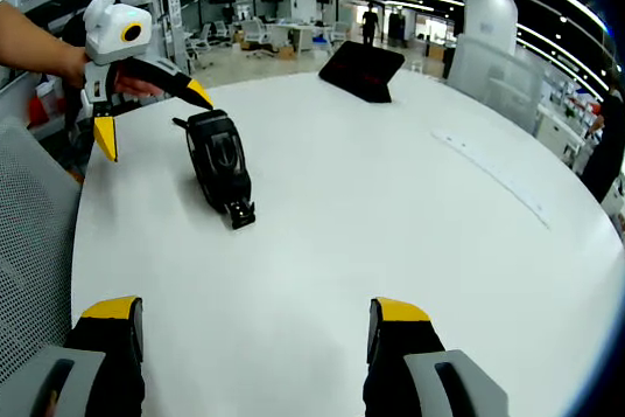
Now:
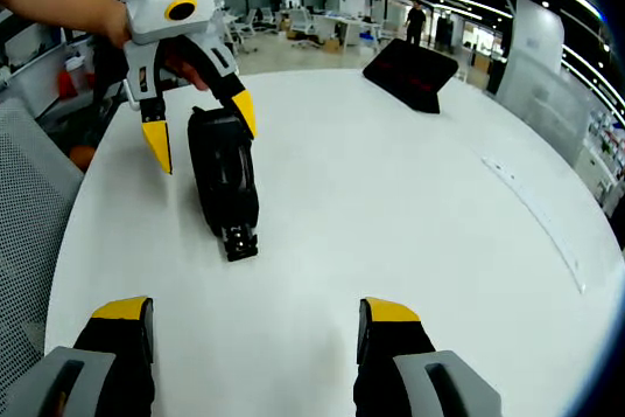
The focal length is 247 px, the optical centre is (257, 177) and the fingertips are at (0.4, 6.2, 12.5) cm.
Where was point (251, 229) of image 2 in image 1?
[247, 202]
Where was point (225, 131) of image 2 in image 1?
[219, 126]
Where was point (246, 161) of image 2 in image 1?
[239, 148]
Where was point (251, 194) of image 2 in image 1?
[244, 174]
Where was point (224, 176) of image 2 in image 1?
[225, 158]
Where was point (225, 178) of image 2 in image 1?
[226, 159]
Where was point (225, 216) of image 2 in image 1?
[225, 195]
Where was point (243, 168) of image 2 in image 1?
[237, 153]
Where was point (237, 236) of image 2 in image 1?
[237, 208]
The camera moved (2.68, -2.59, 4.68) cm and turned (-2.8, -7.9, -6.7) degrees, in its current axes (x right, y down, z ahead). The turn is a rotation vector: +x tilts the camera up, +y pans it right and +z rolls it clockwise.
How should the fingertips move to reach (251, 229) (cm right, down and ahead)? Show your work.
Same point in image 1: (247, 202)
Lens distortion: small
Corrected for the turn = (247, 202) rotated by (2.8, 7.9, 6.7) degrees = (279, 191)
Shift in y = 191 - 229 = -38 px
Pixels from centre = 191 - 177 = 14 px
Depth = (focal length · move down - pixels from centre · move ahead) / shift = (247 · (-2.59) - 14 · 4.68) / (-38) = (-639.73 - 65.52) / (-38) = -705.25 / (-38) = 18.6 cm
Right of the camera = (x - centre x) · depth / focal length = (251 - 257) · 18.6 / 247 = -0.5 cm
Down from the camera = (y - centre y) · depth / focal length = (229 - 177) · 18.6 / 247 = 3.9 cm
Offset = (right, down, depth) - fingertips = (-0.5, 3.9, 18.6) - (0.4, 6.2, 12.5) = (-0.9, -2.3, 6.1) cm
Would the fingertips close on that exact spot? no
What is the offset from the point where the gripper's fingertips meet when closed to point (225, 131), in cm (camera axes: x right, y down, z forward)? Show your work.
Same point in image 1: (219, 126)
Lens distortion: small
Corrected for the turn = (219, 126) rotated by (2.8, 7.9, 6.7) degrees = (260, 112)
Shift in x = 260 - 225 = 35 px
Pixels from centre = 260 - 257 = 3 px
Depth = (focal length · move right - pixels from centre · move ahead) / shift = (247 · 2.68 - 3 · 4.68) / 35 = (661.96 - 14.04) / 35 = 647.92 / 35 = 18.5 cm
Right of the camera = (x - centre x) · depth / focal length = (225 - 257) · 18.5 / 247 = -2.4 cm
Down from the camera = (y - centre y) · depth / focal length = (131 - 177) · 18.5 / 247 = -3.4 cm
Offset = (right, down, depth) - fingertips = (-2.4, -3.4, 18.5) - (0.4, 6.2, 12.5) = (-2.8, -9.6, 6.0) cm
Would the fingertips close on that exact spot? no
